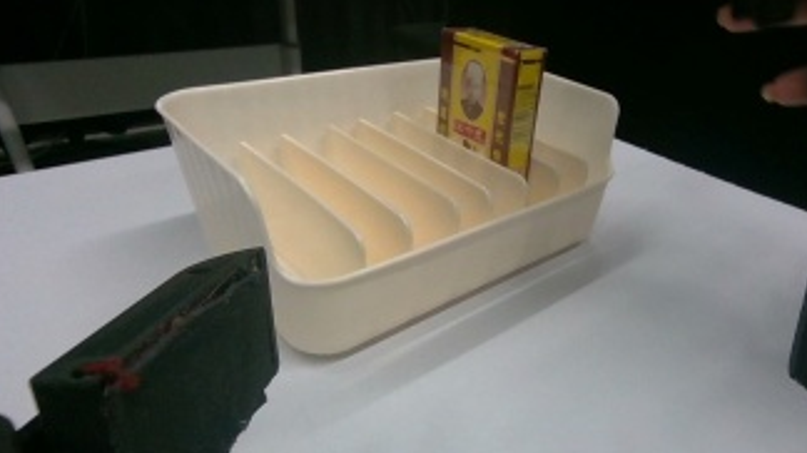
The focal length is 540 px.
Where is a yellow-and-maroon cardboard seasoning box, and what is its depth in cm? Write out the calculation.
Position in the image: (491, 65)
Edges: (478, 151), (495, 35)
Size in pixels = √((495 - 478)² + (151 - 35)²) = 117 px
Real size ≈ 6.4 cm
Depth = focal length × real size / size in pixels = 540 × 6.4 / 117 = 29.5 cm
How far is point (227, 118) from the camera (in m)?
0.293
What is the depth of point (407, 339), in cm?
27.0
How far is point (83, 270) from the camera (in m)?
0.294
